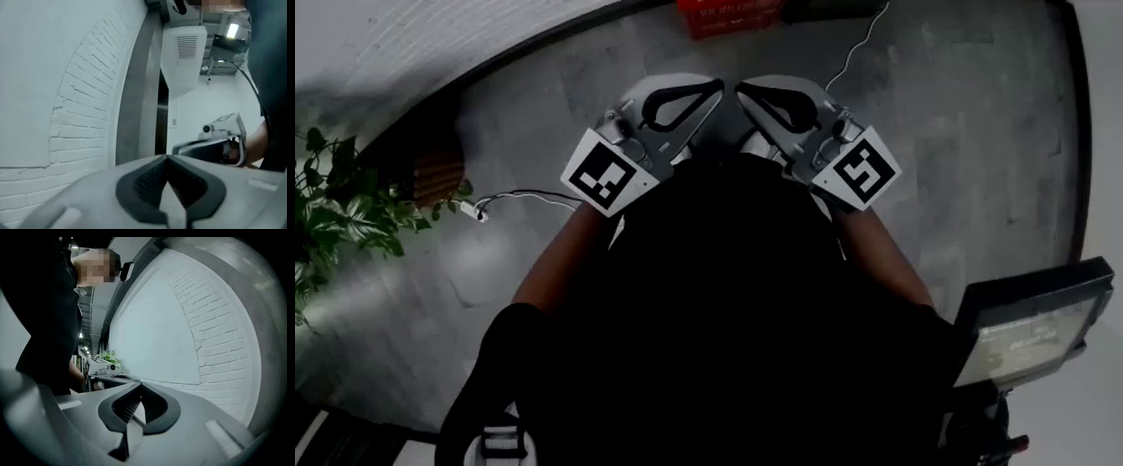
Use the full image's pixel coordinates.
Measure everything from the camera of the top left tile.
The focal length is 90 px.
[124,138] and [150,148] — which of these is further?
[150,148]

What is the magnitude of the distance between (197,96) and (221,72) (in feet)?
5.206

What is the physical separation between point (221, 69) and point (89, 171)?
451.2 cm

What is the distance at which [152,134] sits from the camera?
2.896ft

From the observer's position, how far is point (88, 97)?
51.7cm

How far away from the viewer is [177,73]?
2.357m

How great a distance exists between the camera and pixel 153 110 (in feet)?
2.952

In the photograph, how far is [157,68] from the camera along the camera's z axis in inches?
39.60

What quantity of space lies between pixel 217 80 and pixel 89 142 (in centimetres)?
435.1

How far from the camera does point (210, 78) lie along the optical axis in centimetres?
298.0

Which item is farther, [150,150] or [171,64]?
[171,64]

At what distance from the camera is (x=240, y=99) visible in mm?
2268

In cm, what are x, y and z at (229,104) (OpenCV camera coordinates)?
(323.8, -36.7, 250.7)

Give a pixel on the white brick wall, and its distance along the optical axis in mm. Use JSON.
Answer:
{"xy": [81, 108], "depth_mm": 479}

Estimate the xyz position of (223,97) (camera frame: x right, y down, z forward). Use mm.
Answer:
(3035, -640, 2658)

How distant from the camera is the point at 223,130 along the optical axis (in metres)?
0.146

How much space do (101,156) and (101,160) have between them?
0.022 metres
